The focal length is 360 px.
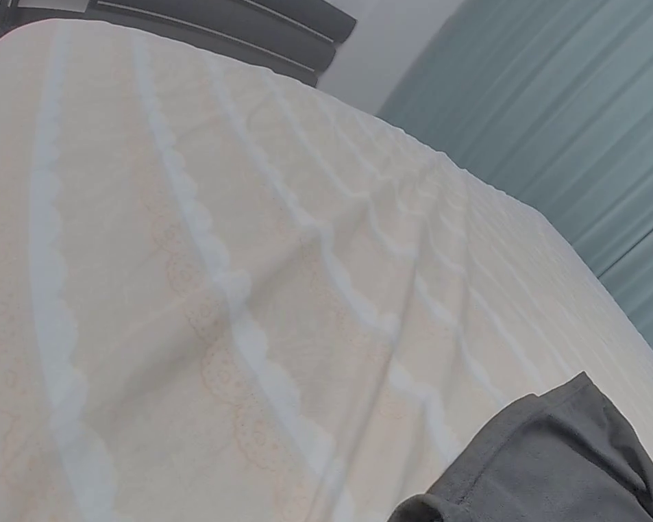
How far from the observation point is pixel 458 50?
1.854 meters

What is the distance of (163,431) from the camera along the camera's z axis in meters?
0.113

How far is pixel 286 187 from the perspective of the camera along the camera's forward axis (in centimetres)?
27.3

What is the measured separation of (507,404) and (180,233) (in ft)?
0.719

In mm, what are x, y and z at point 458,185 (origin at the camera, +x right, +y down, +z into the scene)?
(221, -139, 605)

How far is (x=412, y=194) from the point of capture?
1.341 feet

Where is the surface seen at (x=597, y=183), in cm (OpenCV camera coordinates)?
(109.7, -40.4, 124.9)

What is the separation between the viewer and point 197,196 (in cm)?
21.8

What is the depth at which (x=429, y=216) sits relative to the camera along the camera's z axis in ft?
1.260

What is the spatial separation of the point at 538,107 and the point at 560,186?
0.416m

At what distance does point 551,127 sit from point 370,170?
149.5 centimetres

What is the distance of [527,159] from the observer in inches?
59.27

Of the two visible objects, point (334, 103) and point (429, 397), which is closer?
point (429, 397)

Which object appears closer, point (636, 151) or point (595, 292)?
point (595, 292)

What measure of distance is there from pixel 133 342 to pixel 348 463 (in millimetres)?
95

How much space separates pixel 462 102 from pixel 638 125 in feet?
2.966

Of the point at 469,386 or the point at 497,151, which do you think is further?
the point at 497,151

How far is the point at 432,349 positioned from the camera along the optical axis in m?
0.206

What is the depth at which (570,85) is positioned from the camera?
136.0 cm

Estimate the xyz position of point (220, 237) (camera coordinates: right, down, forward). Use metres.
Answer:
(-0.056, -0.014, 0.201)

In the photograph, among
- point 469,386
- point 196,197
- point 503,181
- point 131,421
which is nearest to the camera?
point 131,421

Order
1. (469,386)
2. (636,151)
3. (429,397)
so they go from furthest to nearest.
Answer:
(636,151)
(469,386)
(429,397)

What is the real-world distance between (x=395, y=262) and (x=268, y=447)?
0.173 m
